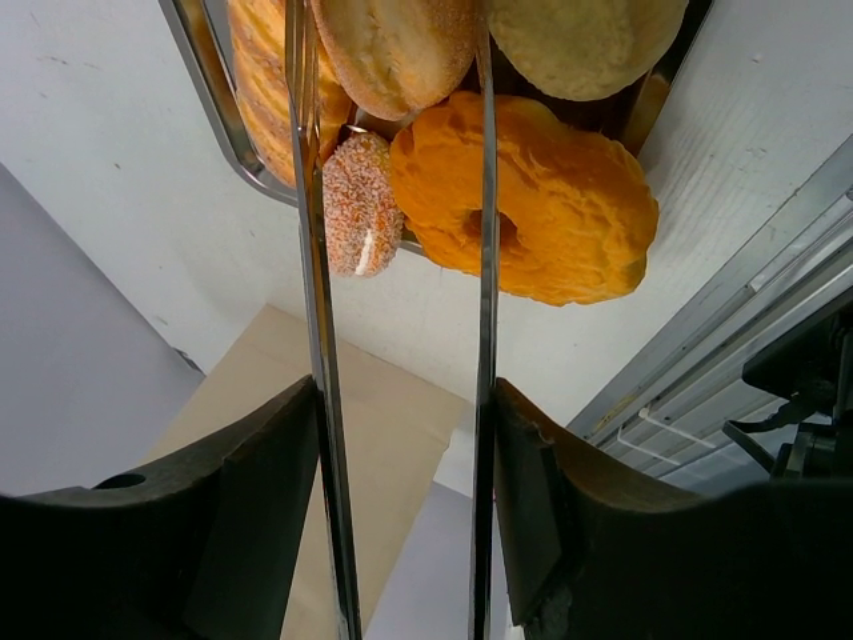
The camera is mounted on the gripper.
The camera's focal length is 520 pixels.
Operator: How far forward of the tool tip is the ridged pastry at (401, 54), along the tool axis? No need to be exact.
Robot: 12 centimeters
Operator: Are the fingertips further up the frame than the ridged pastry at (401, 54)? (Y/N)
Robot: N
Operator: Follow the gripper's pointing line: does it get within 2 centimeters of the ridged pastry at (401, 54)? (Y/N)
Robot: N
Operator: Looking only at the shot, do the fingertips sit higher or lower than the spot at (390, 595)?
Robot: higher
